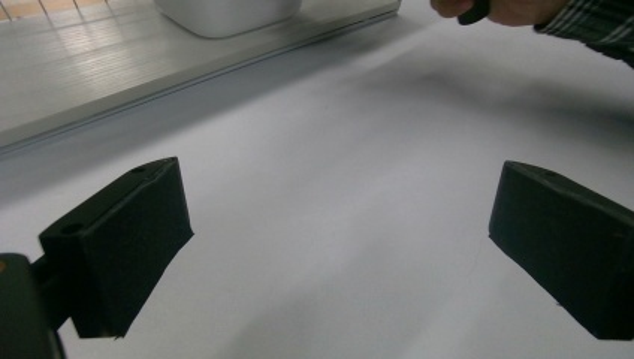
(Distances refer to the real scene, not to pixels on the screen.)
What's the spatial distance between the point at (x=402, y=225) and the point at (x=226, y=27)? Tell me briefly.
Around 210 mm.
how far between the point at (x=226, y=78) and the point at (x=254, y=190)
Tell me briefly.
It comes to 122 mm.
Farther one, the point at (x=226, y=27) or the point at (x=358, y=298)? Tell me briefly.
The point at (x=226, y=27) is the more distant one.
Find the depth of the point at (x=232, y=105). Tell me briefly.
About 241 mm.
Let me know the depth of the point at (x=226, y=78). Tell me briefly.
The depth is 264 mm.
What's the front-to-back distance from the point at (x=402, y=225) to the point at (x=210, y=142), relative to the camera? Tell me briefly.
Just about 32 mm.
